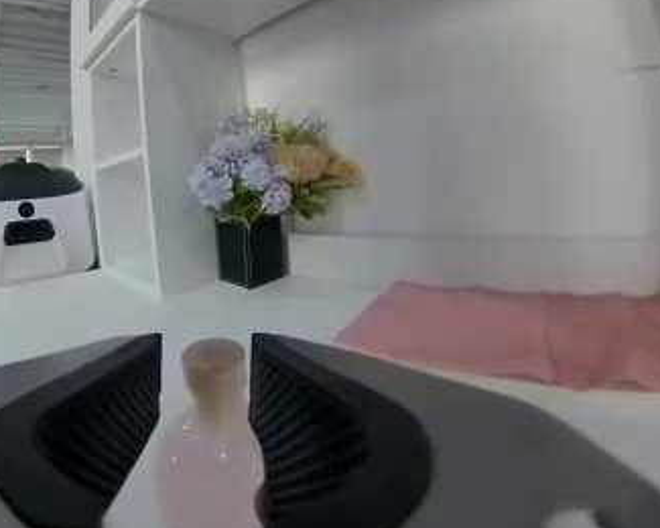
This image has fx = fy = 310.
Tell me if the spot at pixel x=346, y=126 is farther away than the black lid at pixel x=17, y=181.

nope

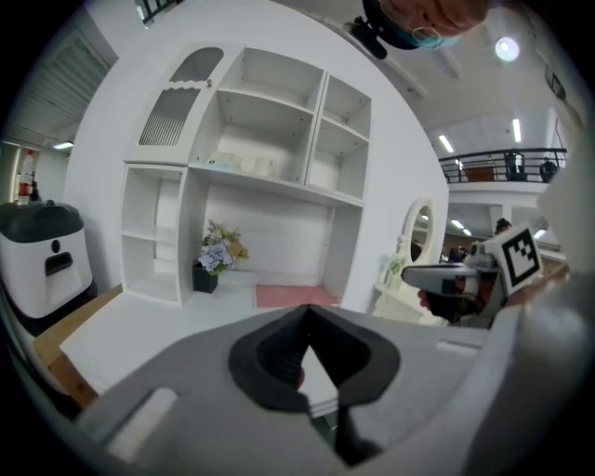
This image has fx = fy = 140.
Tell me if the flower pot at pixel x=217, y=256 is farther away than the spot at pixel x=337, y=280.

nope

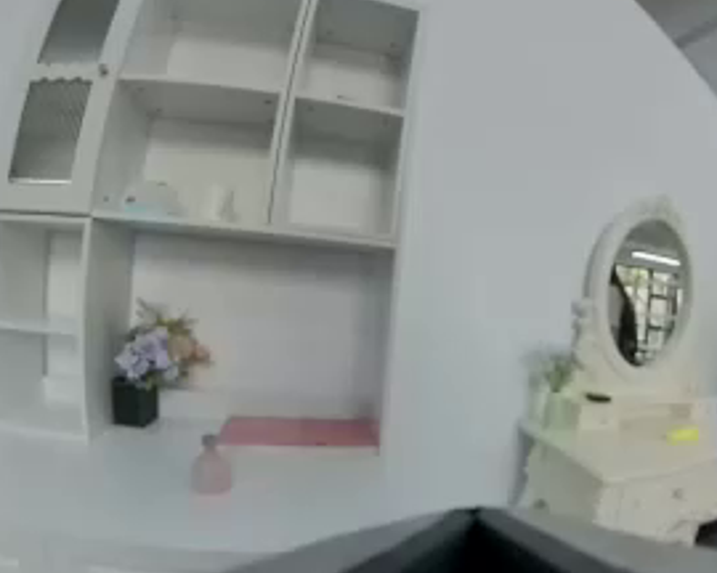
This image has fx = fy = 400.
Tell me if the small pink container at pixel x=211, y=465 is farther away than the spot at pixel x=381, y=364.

nope

